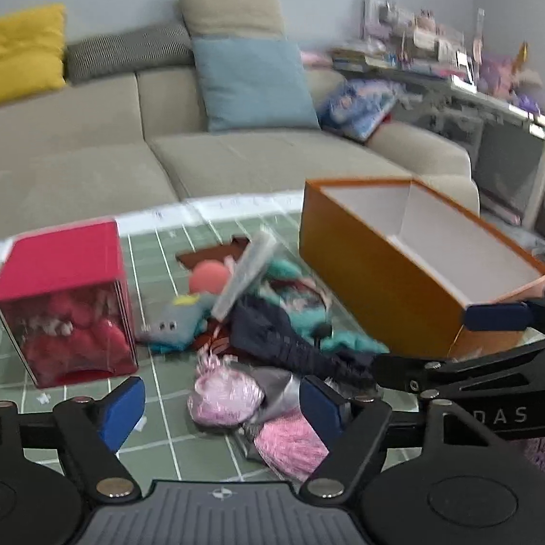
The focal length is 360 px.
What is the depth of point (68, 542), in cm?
4.3
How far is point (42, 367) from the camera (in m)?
0.317
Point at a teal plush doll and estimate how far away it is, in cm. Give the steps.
Position in the image: (181, 320)
Opposite edges: (152, 351), (209, 294)
Apparent size = sqrt((209 - 152)**2 + (351 - 294)**2) = 81 px
Physical size ~ 8.7 cm
Distance from the camera = focal length * physical size / apparent size = 360 * 8.7 / 81 = 38.7 cm
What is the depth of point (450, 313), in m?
0.260
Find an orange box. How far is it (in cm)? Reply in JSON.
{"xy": [405, 255], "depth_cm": 30.6}
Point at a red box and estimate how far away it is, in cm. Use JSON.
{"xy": [61, 296], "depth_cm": 28.6}
